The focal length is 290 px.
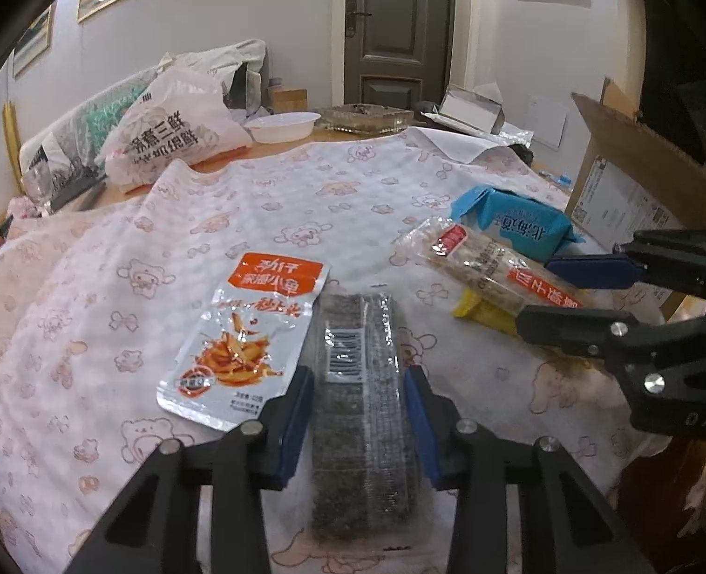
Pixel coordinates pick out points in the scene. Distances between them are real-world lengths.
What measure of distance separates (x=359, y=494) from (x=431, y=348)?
0.083m

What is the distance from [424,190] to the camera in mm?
291

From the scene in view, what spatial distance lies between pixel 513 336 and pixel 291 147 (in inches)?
16.74

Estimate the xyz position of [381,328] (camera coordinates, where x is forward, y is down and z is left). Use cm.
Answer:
(14.4, 2.1, -1.5)

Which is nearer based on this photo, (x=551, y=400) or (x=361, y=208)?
(x=551, y=400)

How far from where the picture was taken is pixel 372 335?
14.0 centimetres

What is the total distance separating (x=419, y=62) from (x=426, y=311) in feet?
7.564

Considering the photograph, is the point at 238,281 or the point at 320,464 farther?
the point at 238,281

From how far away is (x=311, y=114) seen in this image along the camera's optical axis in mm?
485

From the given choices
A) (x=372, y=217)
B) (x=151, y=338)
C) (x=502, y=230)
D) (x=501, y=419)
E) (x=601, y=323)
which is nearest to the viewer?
(x=601, y=323)

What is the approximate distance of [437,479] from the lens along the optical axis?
0.209ft

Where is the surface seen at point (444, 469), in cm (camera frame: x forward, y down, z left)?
(6.5, 5.0, -2.5)

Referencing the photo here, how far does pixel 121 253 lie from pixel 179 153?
242 millimetres

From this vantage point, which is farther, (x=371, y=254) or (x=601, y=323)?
(x=371, y=254)

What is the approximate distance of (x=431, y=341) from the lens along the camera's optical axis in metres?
0.148

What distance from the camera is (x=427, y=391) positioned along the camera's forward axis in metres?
0.099

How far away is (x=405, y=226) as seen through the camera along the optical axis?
234 millimetres

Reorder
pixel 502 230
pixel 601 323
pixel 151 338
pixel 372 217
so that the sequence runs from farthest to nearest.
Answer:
pixel 372 217 > pixel 502 230 > pixel 151 338 > pixel 601 323

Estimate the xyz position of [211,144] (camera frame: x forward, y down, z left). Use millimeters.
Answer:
(348, -213, 210)

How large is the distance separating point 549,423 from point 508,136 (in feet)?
2.116

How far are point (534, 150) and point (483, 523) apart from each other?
206.0cm

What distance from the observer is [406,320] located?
15.9cm

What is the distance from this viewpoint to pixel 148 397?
0.113 meters
